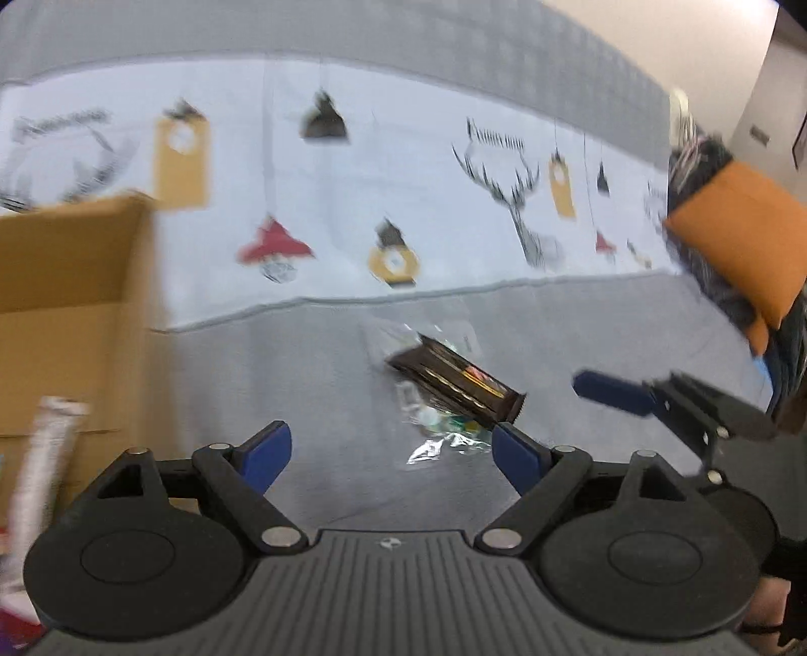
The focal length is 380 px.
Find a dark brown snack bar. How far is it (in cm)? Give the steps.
Location: (456, 383)
Opposite edges: (440, 406), (468, 361)
Span in pixels = √((468 − 440)² + (406 − 361)²) = 53 px
Physical span ≈ 4.7 cm
Distance = focal length × physical span ÷ span in pixels = 380 × 4.7 ÷ 53 = 33.7 cm
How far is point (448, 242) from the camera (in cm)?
46.4
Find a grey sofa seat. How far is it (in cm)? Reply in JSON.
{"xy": [283, 364], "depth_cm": 30.8}
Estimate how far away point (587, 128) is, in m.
0.610
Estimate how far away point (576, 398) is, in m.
0.373
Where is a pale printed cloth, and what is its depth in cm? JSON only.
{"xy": [352, 201], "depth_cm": 41.0}
